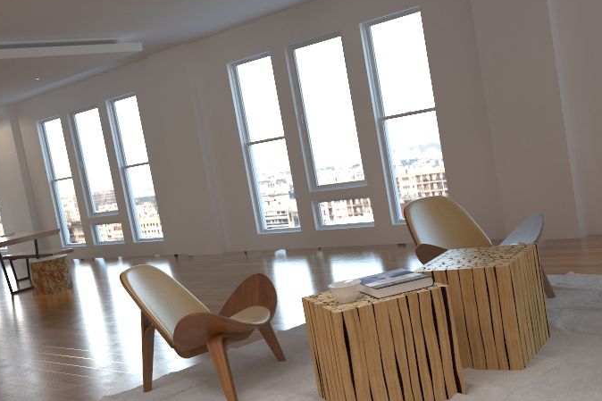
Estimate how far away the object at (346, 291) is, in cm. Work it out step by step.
Opposite edges: (328, 287), (359, 287)
Physical size ≈ 14.1 cm
Apparent size = 359 − 328 = 31 px
Focal length ≈ 790 px
Depth = focal length × physical size / apparent size = 790 × 14.1 / 31 = 359.3 cm
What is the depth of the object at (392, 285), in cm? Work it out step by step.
Opposite edges: (360, 291), (426, 275)
Physical size ≈ 31.9 cm
Apparent size = √((426 − 360)² + (291 − 275)²) = 68 px
Depth = focal length × physical size / apparent size = 790 × 31.9 / 68 = 370.6 cm
